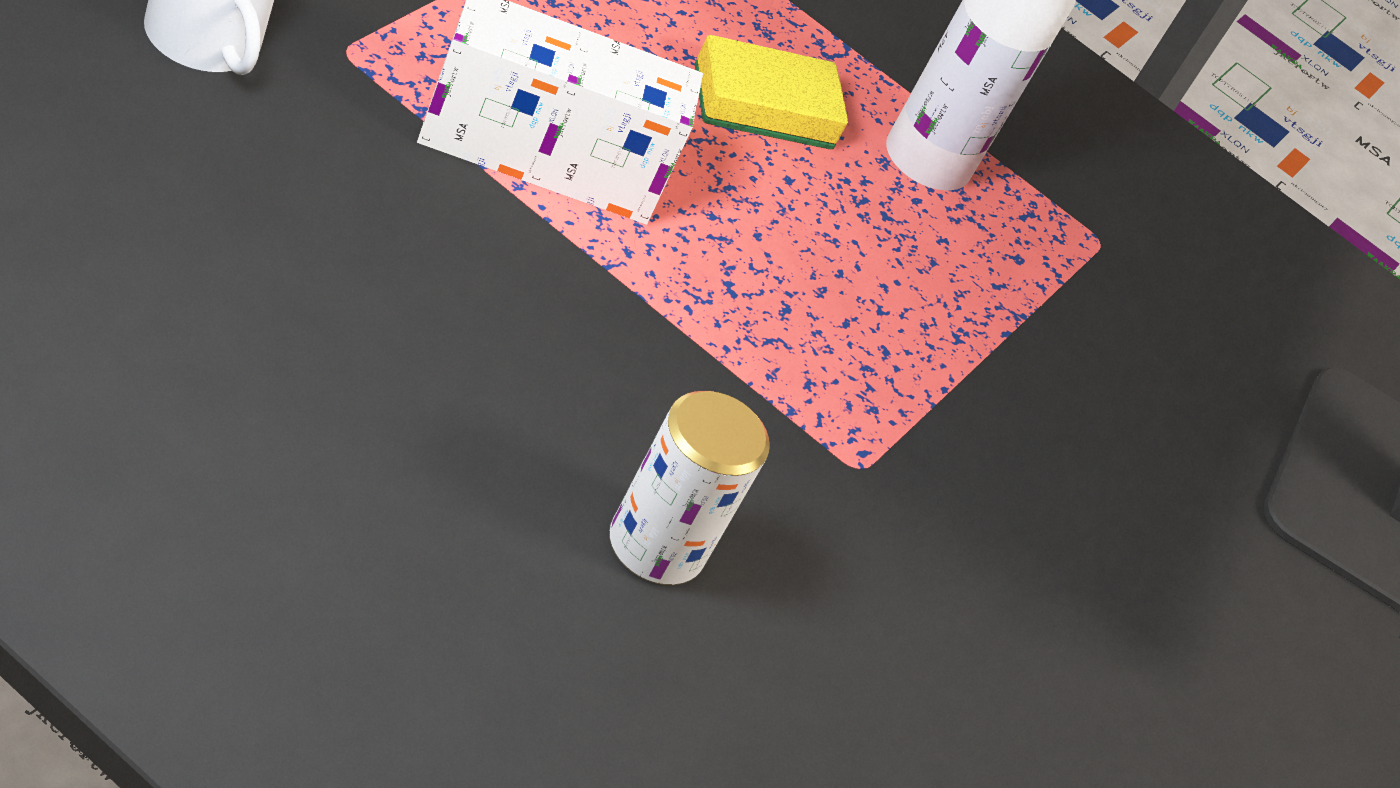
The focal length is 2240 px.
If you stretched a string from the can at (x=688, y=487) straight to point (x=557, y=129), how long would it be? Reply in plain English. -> The 3D distance between the can at (x=688, y=487) and point (x=557, y=129) comes to 1.2 ft.
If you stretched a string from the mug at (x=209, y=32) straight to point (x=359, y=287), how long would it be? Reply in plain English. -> The 3D distance between the mug at (x=209, y=32) and point (x=359, y=287) comes to 0.7 ft.
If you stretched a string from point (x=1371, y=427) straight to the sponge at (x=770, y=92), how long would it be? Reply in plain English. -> The 3D distance between point (x=1371, y=427) and the sponge at (x=770, y=92) comes to 1.8 ft.
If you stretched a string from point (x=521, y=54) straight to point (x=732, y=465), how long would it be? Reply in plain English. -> The 3D distance between point (x=521, y=54) and point (x=732, y=465) comes to 1.3 ft.
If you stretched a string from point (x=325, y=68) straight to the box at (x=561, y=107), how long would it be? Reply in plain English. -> The 3D distance between point (x=325, y=68) and the box at (x=561, y=107) comes to 0.6 ft.
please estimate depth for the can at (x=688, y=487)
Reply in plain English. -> The can at (x=688, y=487) is at a depth of 4.5 ft.
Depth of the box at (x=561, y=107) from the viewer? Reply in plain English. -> From the viewpoint of this photo, the box at (x=561, y=107) is 5.2 ft away.
